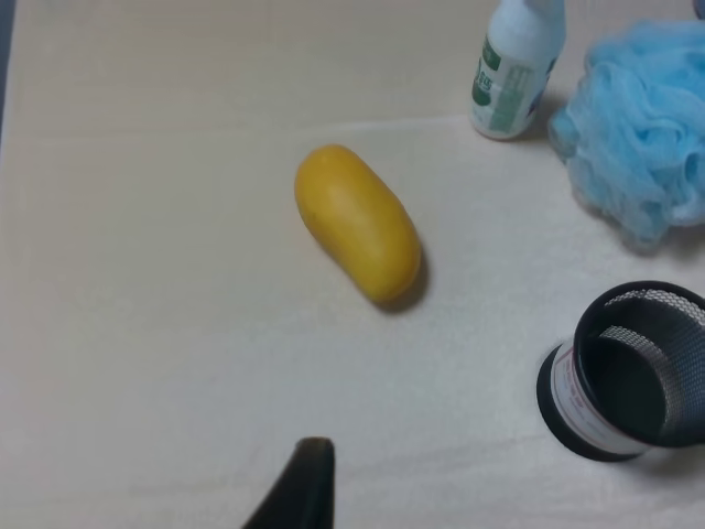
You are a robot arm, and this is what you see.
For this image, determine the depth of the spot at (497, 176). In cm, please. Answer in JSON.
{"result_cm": 49}

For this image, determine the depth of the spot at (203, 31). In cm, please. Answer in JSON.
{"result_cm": 54}

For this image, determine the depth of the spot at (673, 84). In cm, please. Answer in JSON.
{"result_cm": 41}

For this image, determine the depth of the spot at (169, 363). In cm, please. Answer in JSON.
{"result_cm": 44}

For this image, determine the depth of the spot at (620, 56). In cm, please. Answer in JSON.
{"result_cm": 43}

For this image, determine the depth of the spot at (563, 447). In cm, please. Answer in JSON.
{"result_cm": 42}

